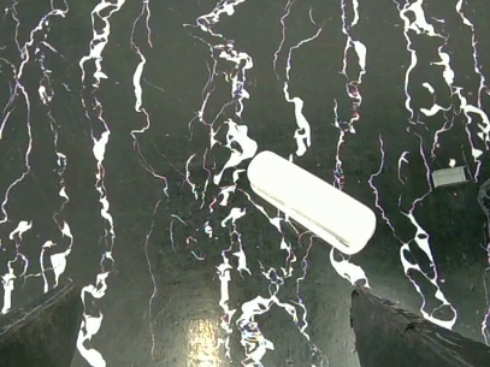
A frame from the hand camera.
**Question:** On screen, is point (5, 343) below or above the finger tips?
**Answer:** Below.

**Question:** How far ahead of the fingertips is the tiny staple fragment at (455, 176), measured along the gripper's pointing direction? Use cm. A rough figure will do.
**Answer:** 20 cm.

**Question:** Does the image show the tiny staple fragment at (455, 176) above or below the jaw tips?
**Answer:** Above.

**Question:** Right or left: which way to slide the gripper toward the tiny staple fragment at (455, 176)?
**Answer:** Right.

